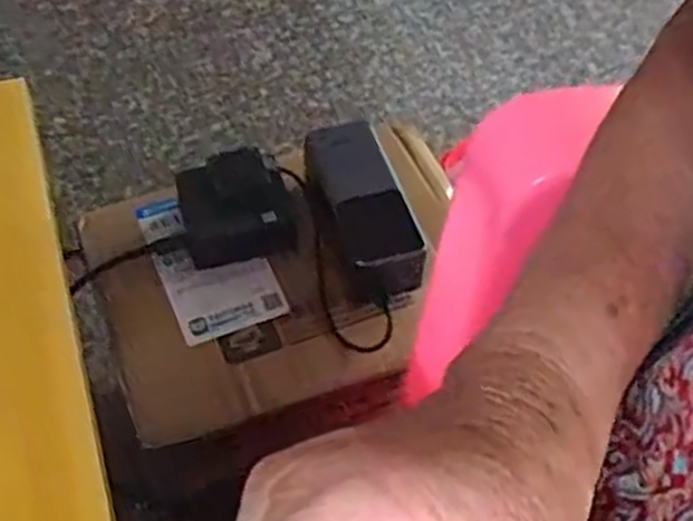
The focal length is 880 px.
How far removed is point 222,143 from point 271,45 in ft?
0.547

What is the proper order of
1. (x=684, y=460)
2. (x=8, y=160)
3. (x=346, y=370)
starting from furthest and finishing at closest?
(x=346, y=370), (x=8, y=160), (x=684, y=460)

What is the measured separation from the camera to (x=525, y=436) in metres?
0.200

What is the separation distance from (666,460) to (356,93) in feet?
2.904

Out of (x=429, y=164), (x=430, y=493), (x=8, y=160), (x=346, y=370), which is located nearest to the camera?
(x=430, y=493)

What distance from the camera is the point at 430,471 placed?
0.592 ft

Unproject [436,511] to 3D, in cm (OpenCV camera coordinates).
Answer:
(1.8, 5.1, 17.8)

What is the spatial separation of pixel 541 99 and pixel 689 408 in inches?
6.92

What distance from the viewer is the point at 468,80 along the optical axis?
1129mm

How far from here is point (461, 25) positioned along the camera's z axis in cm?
118.5

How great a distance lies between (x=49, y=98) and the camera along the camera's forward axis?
1100 millimetres

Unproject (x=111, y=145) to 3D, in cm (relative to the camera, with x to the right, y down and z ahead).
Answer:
(-28.6, -14.0, 105.9)

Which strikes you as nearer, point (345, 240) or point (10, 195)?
point (10, 195)

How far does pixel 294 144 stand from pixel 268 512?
88.5cm

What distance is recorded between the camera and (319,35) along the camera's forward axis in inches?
46.29

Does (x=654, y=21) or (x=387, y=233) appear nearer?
(x=387, y=233)

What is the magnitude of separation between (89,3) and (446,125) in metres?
0.539

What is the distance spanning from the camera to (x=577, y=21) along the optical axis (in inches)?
47.10

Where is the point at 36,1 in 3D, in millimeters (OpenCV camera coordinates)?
(-436, -363, 1225)

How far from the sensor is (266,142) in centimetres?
105.9

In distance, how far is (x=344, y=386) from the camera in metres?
0.593

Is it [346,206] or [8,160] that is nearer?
[8,160]

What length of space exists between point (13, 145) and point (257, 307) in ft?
0.757
